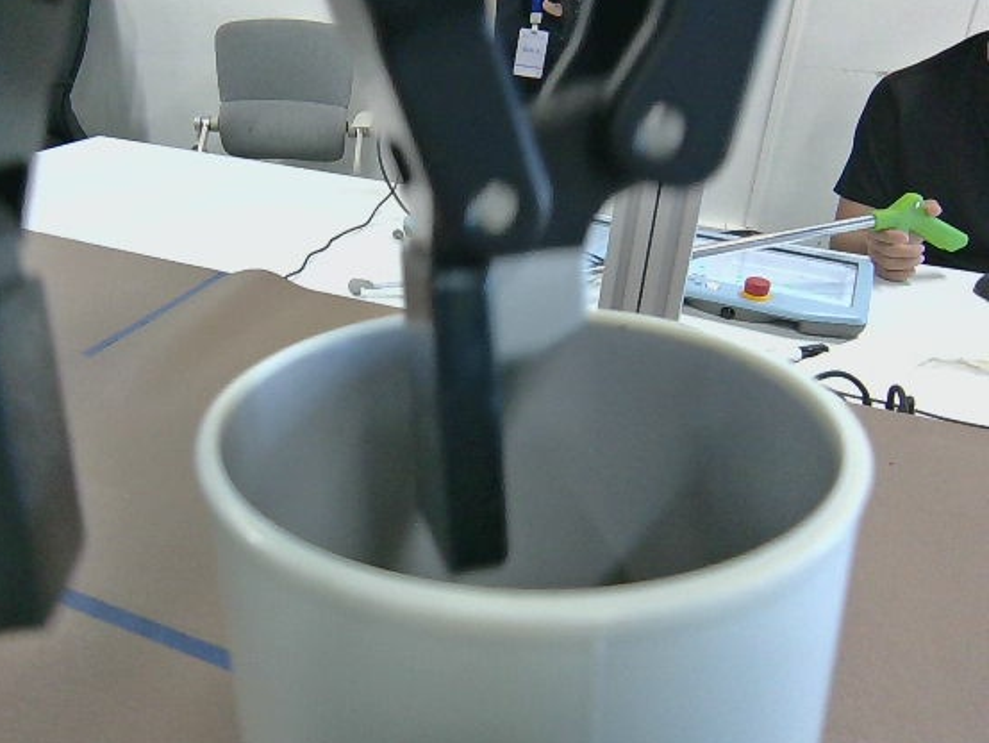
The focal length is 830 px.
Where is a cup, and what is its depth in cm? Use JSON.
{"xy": [689, 479], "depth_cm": 13.9}
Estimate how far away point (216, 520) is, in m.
0.097
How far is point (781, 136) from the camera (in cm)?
231.5
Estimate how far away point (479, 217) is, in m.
0.091
